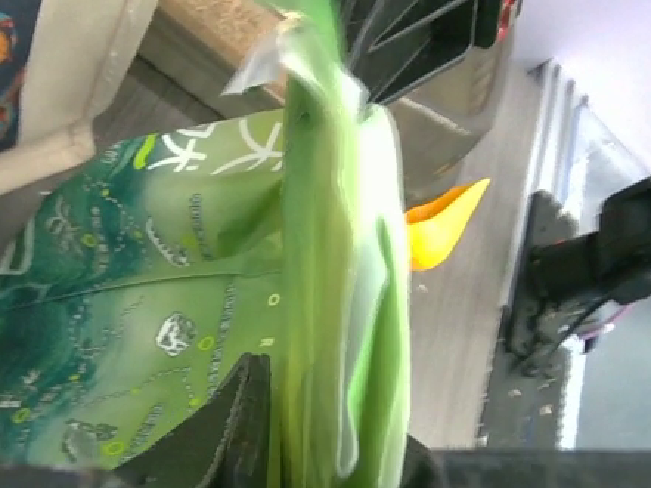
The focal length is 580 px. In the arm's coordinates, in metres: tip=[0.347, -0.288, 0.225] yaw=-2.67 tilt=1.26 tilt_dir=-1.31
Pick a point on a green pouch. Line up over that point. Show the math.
Green pouch: at (201, 247)
Going straight down, the gripper lands at: (88, 430)
Gap right in the picture: about -0.007 m (as if seen from straight overhead; perspective puts the point's pixel right of the landing spot)
Gap up in the picture: about 0.048 m
Picture right, in the arm's axes = (cos(yaw), sin(yaw)) = (cos(-2.67), sin(-2.67)) = (-0.891, -0.454)
Picture up, in the arm's axes = (-sin(yaw), cos(yaw)) = (0.454, -0.891)
Move = gap right * picture right + gap up * picture up = -0.007 * (-0.891, -0.454) + 0.048 * (0.454, -0.891) = (0.028, -0.040) m
Goal = tip + move = (0.347, -0.288) + (0.028, -0.040) = (0.375, -0.328) m
Distance to move = sqrt(0.028^2 + (-0.040)^2) = 0.049 m
Already lined up (within 0.02 m)? 0.049 >= 0.02, so no
